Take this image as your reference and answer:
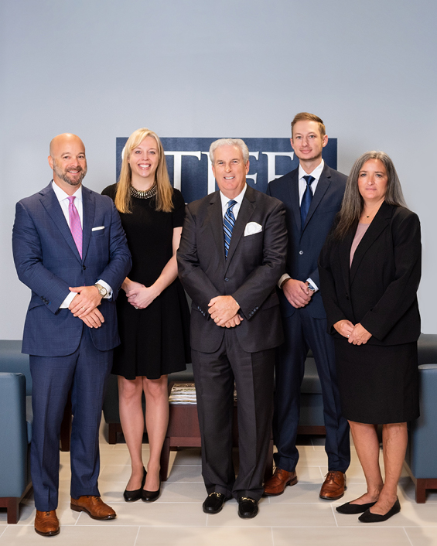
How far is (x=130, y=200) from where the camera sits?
3.32 meters

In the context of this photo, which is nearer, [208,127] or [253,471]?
[253,471]

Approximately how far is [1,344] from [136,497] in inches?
66.2

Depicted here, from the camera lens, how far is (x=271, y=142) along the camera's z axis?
16.0 feet

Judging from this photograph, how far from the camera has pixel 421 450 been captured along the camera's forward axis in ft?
10.3

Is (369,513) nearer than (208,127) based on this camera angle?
Yes

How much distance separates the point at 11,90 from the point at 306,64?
2503 mm

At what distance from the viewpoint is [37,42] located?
4.84 m

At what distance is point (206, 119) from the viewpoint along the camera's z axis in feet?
16.1

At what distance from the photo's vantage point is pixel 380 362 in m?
2.95

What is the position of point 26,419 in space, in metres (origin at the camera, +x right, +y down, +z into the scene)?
(-1.05, 0.80, 3.14)

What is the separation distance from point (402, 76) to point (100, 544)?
4.20m

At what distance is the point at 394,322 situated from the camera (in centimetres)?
288

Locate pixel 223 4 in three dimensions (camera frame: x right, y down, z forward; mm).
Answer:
(45, -2250, 4812)

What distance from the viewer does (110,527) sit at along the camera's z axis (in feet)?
9.75

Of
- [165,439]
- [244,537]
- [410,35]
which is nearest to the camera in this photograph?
[244,537]

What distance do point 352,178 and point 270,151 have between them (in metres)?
1.90

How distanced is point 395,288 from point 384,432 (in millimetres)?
799

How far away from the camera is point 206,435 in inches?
125

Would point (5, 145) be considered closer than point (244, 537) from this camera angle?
No

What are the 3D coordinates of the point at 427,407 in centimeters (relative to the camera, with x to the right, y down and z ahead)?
(114, 73, 313)

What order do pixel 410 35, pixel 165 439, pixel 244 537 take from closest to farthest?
pixel 244 537
pixel 165 439
pixel 410 35

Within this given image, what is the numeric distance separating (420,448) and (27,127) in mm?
3915
